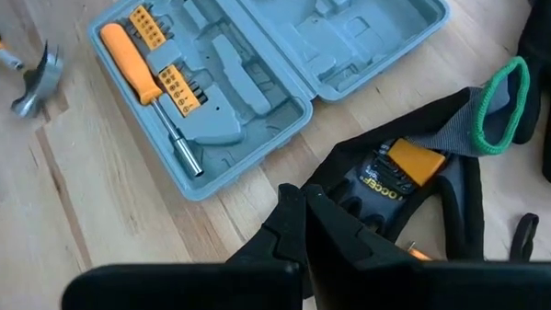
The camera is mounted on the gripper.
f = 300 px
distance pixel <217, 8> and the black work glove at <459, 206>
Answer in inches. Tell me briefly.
9.8 inches or so.
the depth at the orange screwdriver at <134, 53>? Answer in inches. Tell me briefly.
Estimated at 10.2 inches.
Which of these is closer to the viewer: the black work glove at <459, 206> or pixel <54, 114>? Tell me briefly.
The black work glove at <459, 206> is nearer the lens.
